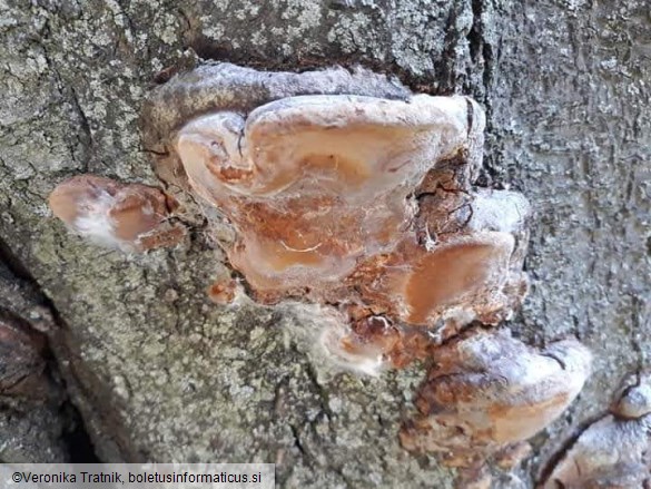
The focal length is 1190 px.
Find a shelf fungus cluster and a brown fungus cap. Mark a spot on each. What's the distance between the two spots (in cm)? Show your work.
Shelf fungus cluster: at (354, 224), depth ≈ 33.7 cm
Brown fungus cap: at (114, 212), depth ≈ 37.3 cm
Gap across the image ≈ 7.5 cm
Depth gap = 37.3 - 33.7 = 3.6 cm
Total distance = √(gap across the image² + depth gap²) = √(7.5² + 3.6²) = 8.3 cm
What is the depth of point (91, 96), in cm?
35.9
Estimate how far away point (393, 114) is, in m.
0.319
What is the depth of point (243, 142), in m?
0.322
